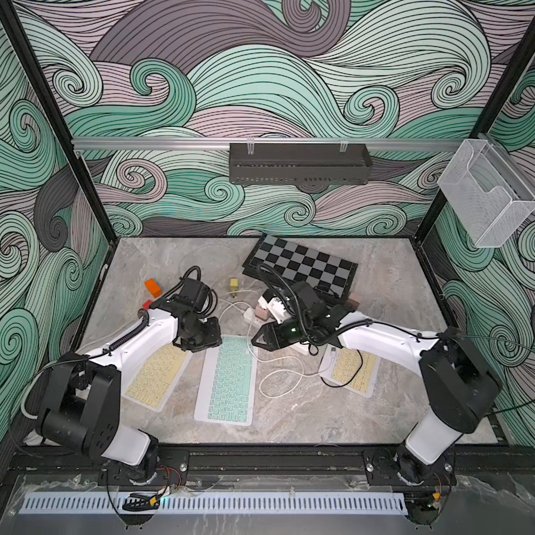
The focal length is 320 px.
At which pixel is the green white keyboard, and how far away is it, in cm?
(226, 395), 85.5 cm
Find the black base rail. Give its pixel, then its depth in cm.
(477, 462), 77.7 cm
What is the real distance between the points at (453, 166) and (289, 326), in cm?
69.4
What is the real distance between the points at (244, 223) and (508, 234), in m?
0.793
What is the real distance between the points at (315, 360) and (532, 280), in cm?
56.8
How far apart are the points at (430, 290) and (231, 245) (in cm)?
71.2
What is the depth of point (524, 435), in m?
0.808
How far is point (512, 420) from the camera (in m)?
0.846
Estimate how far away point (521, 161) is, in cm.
81.5
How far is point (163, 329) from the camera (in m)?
0.585
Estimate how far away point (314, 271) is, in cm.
108.6
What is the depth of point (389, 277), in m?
1.122
